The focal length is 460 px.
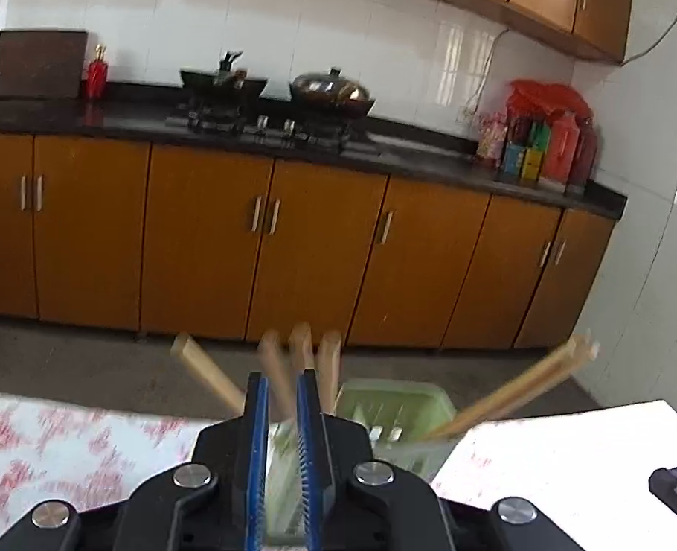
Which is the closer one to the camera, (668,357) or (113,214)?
(113,214)

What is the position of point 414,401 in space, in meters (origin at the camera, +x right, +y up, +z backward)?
(0.061, -0.100, -0.353)

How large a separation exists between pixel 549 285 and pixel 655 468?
1.380m

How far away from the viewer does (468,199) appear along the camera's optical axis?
1539 mm

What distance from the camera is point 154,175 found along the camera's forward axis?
1.241 m

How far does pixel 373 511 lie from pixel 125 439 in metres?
0.394

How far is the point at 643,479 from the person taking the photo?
1.621 ft

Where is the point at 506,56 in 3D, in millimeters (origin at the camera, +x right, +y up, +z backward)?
(825, 1026, -1909)

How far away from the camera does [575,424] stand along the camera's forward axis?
0.597 meters

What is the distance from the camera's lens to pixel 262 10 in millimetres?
1580

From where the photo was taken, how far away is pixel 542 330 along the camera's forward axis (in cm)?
192.5

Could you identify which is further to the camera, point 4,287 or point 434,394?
point 4,287

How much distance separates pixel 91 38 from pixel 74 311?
1.072 meters

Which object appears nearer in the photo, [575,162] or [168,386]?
[168,386]

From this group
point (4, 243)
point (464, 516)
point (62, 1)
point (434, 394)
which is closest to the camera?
point (464, 516)

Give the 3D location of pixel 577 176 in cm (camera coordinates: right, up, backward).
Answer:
(110.2, 43.8, -186.2)

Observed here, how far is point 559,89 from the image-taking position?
188.1cm

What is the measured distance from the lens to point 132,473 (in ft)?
1.165

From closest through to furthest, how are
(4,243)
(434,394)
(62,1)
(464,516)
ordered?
(464,516), (434,394), (4,243), (62,1)

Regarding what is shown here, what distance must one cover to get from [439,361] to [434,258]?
18.29 inches

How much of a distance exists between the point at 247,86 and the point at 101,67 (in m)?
0.634

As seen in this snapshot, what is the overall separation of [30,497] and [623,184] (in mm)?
2203

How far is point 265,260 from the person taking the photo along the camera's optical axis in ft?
4.767
